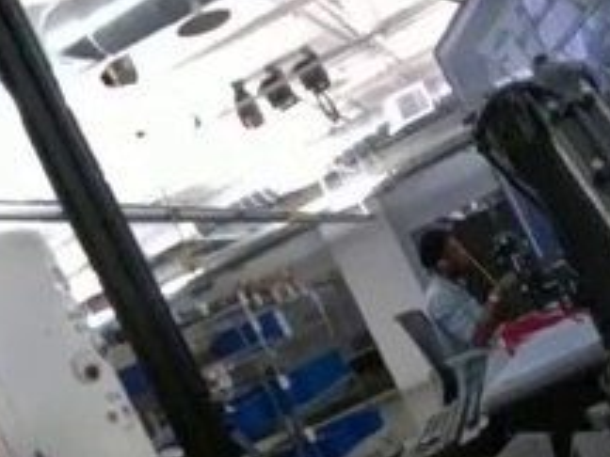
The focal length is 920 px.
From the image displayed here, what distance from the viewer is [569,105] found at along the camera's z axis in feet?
1.933

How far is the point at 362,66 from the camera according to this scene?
16.471 ft

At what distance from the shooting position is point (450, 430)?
1.243 metres

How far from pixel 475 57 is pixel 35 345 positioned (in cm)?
311.7

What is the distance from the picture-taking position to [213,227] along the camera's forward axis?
504.4cm

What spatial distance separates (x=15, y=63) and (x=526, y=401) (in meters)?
0.661

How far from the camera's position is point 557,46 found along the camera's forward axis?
3.904ft

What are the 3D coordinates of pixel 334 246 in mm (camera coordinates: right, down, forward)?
(185, 107, 5109)

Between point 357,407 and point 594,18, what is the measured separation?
395.1 cm

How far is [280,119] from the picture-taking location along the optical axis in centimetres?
504.0

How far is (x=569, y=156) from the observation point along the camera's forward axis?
1.841 feet

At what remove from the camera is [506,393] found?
110.5cm

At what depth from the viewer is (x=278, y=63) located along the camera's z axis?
5.031 meters

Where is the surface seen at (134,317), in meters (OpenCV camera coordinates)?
(-0.140, 0.077, 0.810)

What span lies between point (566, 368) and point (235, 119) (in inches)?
161.23

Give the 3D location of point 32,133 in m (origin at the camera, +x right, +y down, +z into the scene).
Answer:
(-0.221, -0.076, 0.830)
